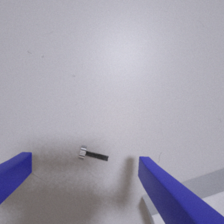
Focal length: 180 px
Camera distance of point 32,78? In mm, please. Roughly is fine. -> Looking through the camera, point 32,78 is about 174 millimeters away.
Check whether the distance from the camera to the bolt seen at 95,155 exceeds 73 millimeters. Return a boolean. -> True
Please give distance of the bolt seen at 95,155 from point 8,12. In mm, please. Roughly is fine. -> Between the bolt seen at 95,155 and point 8,12, the distance is 165 millimeters.
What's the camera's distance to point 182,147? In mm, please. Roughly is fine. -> The z-distance from the camera to point 182,147 is 191 millimeters.
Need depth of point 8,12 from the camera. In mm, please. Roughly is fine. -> The camera sees point 8,12 at a depth of 168 millimeters.
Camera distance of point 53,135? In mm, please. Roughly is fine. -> The camera sees point 53,135 at a depth of 179 millimeters.
